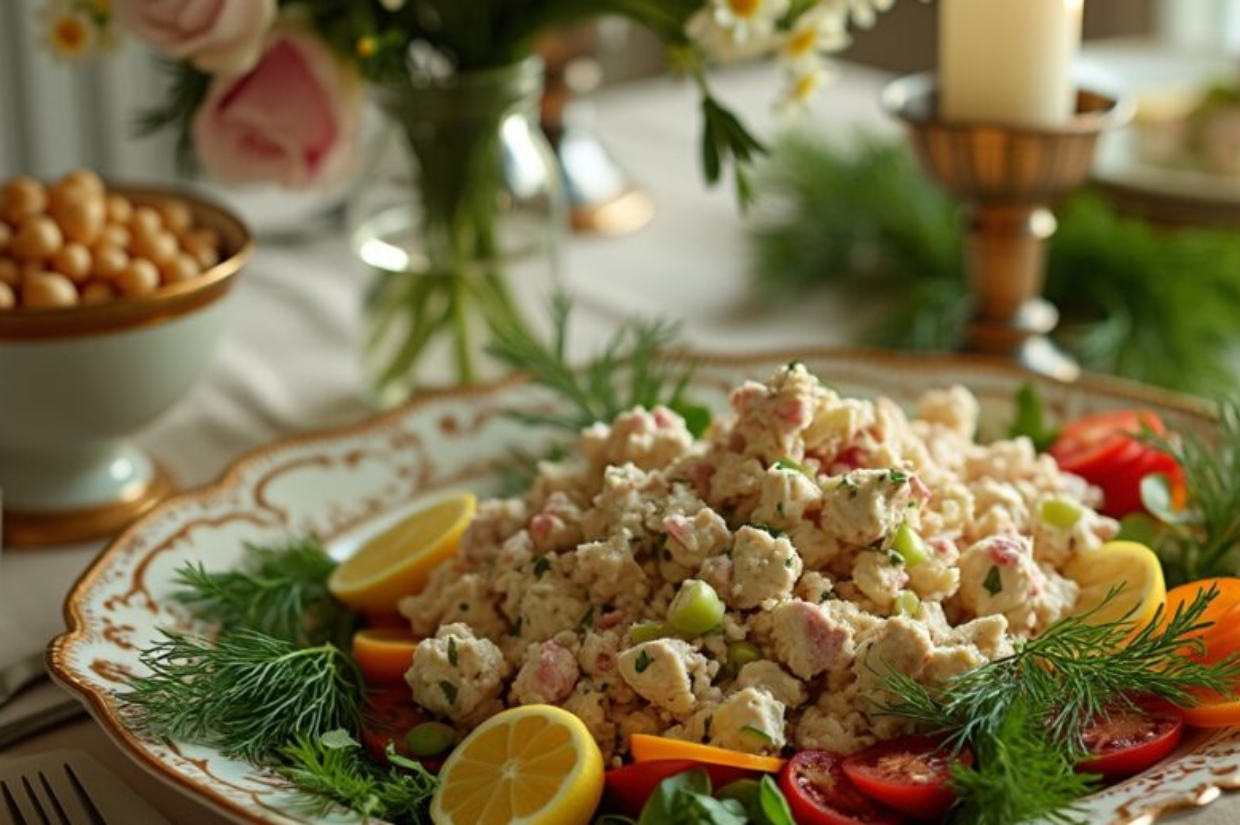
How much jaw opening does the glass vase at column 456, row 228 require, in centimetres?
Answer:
8.9 centimetres
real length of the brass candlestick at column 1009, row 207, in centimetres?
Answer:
12.8 centimetres
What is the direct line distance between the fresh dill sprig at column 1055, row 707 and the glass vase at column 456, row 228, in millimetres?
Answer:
390 millimetres
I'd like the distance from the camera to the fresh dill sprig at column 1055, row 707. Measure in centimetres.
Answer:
81.8 centimetres
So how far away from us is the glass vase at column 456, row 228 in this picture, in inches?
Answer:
42.9 inches
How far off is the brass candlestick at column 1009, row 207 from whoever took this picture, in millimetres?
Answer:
1088 millimetres
